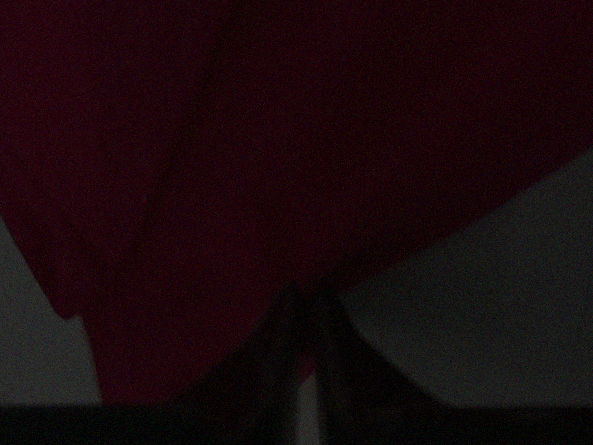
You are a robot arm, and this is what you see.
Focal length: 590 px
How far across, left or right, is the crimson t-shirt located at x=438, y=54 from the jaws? Right: 0.027m
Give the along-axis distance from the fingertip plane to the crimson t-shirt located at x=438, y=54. 0.020m
